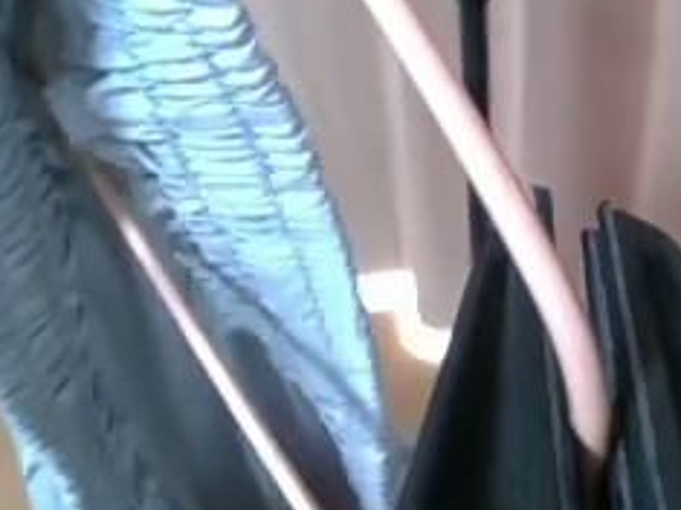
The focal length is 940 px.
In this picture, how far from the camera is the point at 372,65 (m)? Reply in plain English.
The point at 372,65 lies at roughly 1.074 meters from the camera.
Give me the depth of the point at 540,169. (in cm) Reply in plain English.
From the lens, the point at 540,169 is about 94.6 centimeters away.
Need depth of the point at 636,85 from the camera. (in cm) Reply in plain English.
The point at 636,85 lies at roughly 78.1 centimeters from the camera.
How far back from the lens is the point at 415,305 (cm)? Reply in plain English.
Seen from the camera, the point at 415,305 lies at a depth of 136.6 centimeters.
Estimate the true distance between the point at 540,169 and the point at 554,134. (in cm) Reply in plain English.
The vector from the point at 540,169 to the point at 554,134 has a length of 5.8 centimeters.
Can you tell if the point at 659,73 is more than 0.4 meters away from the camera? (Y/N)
Y
